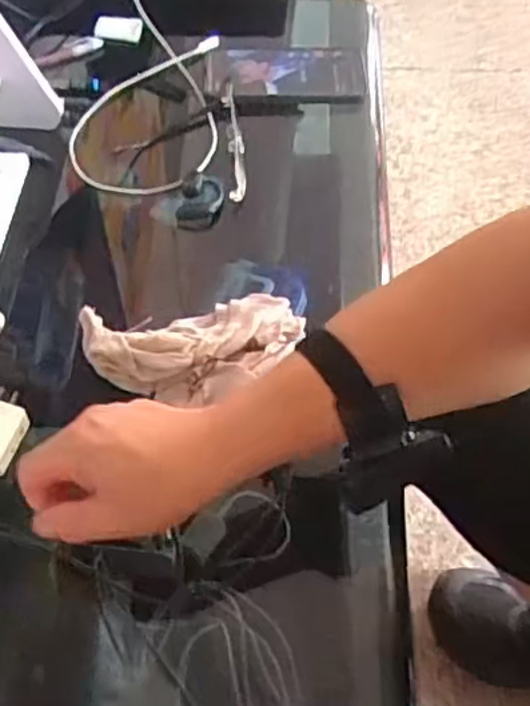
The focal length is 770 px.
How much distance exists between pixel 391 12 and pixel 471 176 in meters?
0.444

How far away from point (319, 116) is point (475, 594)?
0.516 m

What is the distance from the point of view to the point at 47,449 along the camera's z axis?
0.442 meters

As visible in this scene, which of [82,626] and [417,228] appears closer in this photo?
[82,626]

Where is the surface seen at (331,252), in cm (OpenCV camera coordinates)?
(7.6, -11.4, 90.1)

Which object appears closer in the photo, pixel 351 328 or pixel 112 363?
pixel 351 328

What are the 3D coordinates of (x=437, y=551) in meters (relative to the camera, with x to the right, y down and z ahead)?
(0.196, 0.229, 0.886)

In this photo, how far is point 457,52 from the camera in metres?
1.405

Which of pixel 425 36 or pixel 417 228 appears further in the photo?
pixel 425 36

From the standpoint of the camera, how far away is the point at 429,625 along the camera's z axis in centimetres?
82.1

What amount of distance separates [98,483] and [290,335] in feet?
0.729

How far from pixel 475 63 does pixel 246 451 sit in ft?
3.866

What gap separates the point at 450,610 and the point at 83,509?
0.514m

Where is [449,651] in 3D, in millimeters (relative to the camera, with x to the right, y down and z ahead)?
(194, 318, 815)

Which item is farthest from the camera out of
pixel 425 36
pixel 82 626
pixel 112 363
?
pixel 425 36

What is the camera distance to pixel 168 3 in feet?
3.072

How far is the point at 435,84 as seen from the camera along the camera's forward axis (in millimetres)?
1356

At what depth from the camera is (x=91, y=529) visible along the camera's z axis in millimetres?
431

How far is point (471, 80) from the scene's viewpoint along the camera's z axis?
4.484 feet

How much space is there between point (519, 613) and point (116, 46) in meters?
0.723

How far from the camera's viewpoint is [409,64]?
4.556ft

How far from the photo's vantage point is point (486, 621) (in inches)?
31.36

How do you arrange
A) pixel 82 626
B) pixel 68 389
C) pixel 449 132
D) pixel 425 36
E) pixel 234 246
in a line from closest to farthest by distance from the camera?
1. pixel 82 626
2. pixel 68 389
3. pixel 234 246
4. pixel 449 132
5. pixel 425 36
